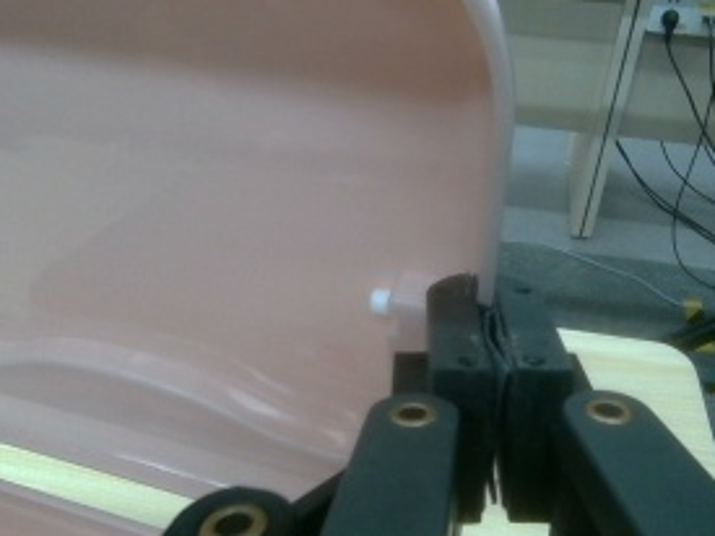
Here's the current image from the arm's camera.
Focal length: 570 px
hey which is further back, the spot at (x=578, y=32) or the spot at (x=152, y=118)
the spot at (x=578, y=32)
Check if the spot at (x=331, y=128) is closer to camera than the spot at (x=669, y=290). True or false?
true
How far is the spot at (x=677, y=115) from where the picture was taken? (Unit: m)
roughly 1.30 m
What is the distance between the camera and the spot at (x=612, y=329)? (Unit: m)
roughly 1.27 m
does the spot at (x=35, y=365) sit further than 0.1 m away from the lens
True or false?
true
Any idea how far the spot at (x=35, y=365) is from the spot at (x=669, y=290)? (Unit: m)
roughly 1.47 m
